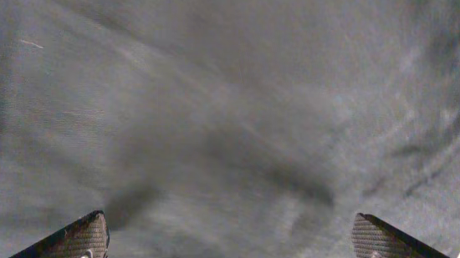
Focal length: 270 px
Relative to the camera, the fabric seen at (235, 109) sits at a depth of one hundred millimetres.
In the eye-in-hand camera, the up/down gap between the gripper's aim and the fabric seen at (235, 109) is thirty-five millimetres up.
